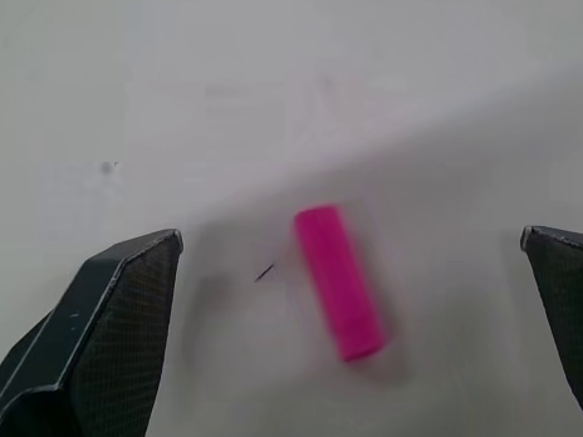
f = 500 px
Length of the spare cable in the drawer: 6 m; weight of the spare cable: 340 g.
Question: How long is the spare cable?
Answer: 6 m

Question: Are the camera and the spot at pixel (x=140, y=263) separated by more than 190 millimetres?
Answer: No

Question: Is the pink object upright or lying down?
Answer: The pink object is lying down on its side.

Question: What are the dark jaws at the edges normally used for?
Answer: They are normally used for gripping and picking up objects.

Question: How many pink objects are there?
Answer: There is one pink object.

Question: Need depth of the spot at pixel (x=419, y=133) from the camera. Report lengths in millimetres.
Answer: 131

